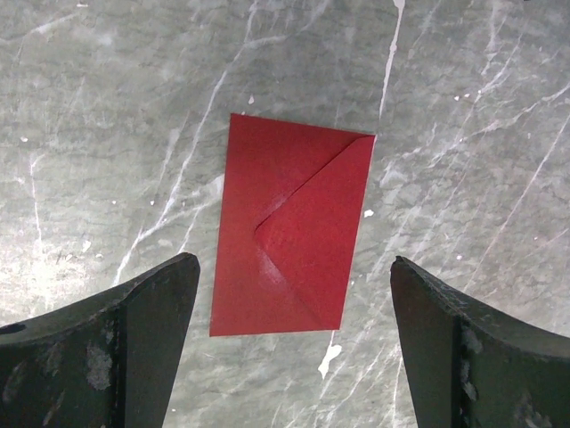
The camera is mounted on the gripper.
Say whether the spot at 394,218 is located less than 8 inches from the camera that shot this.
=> nope
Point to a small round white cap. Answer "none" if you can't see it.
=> none
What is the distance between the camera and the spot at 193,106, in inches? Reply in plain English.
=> Looks like 10.1 inches.
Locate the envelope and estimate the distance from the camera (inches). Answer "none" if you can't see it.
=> 293,196, 11.3 inches
